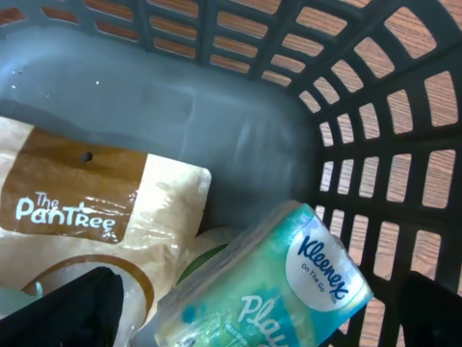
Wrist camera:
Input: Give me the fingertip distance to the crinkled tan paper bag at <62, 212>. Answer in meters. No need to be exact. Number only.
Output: 0.14
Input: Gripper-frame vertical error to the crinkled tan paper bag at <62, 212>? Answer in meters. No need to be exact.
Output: 0.03 down
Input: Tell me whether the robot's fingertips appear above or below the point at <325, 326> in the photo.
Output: above
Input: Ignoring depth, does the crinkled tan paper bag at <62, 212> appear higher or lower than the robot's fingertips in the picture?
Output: higher
